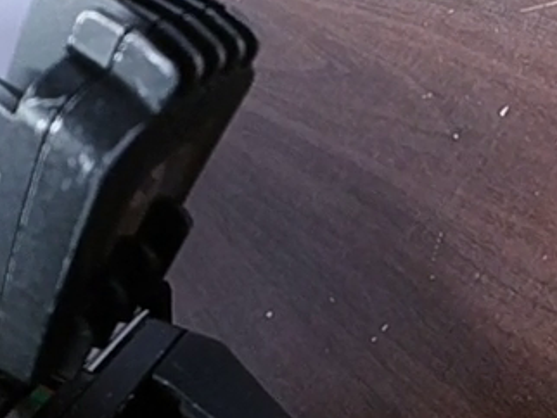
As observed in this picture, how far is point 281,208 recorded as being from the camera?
10.63 inches

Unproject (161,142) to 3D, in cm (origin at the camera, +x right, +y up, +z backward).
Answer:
(-1.6, 0.9, -7.8)

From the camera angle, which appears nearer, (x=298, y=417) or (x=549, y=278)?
(x=549, y=278)

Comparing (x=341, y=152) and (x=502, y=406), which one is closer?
(x=502, y=406)

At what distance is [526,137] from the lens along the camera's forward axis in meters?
0.199

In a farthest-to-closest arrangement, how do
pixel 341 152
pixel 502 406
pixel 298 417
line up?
pixel 341 152 > pixel 298 417 > pixel 502 406

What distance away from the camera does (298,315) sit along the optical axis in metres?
0.234

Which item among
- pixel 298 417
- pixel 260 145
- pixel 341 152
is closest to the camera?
pixel 298 417

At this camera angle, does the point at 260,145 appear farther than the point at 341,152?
Yes

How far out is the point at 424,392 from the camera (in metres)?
0.182

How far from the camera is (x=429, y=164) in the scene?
22.3 centimetres

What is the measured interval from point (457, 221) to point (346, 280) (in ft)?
0.162

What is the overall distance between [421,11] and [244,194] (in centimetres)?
12.5

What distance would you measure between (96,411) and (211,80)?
0.068 m

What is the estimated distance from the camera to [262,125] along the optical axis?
310mm

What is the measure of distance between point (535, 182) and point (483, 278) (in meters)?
0.039

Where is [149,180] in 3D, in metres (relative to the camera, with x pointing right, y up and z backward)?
(-0.019, 0.004, -0.084)

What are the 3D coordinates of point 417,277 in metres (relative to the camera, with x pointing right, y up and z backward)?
(0.049, -0.024, -0.204)

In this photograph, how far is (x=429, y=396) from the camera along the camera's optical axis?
180mm

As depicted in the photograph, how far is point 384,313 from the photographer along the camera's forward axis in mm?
207

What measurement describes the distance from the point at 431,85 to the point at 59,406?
0.197 m

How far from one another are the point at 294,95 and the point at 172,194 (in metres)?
0.213

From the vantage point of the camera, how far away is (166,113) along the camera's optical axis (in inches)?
2.90
